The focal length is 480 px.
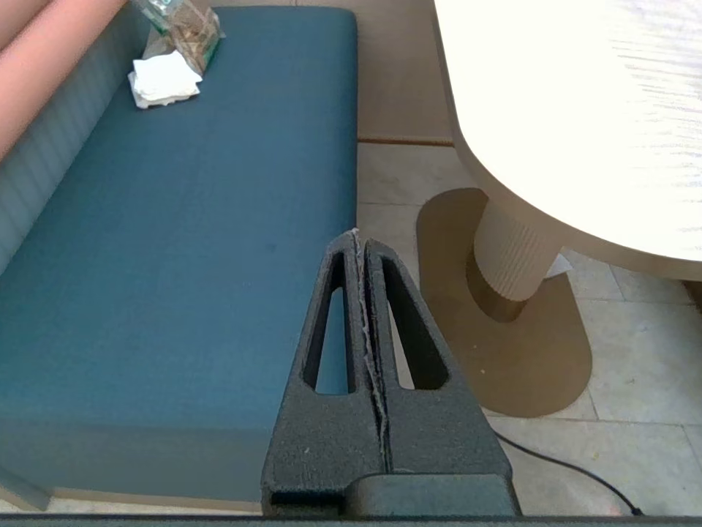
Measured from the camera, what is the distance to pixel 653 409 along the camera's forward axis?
42.36 inches

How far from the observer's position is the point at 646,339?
3.896ft

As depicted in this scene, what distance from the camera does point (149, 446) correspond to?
0.601 m

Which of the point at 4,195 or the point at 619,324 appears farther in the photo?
the point at 619,324

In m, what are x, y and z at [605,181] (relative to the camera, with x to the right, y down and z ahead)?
(0.199, -0.065, 0.391)

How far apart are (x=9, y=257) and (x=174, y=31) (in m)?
0.576

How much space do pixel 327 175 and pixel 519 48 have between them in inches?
15.33

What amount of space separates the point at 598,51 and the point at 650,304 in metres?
0.930

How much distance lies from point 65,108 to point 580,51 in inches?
32.75

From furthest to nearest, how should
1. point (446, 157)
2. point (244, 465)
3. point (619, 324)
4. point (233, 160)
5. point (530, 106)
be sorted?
1. point (446, 157)
2. point (619, 324)
3. point (233, 160)
4. point (244, 465)
5. point (530, 106)

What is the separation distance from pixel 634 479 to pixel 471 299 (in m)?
0.484

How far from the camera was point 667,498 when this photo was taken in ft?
3.150

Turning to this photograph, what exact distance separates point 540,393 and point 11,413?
0.974 m

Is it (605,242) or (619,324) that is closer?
(605,242)

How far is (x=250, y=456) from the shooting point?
0.618m

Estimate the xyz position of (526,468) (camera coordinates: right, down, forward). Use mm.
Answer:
(349, 408, 970)

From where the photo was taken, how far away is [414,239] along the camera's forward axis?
1332mm

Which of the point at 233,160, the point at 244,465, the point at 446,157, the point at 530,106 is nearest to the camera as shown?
the point at 530,106

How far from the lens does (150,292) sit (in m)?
0.657

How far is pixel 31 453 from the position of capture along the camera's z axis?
631 millimetres

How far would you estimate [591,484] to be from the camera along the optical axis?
96.1cm

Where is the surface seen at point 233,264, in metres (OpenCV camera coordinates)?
(-0.174, 0.001, 0.694)

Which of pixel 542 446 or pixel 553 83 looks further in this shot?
pixel 542 446
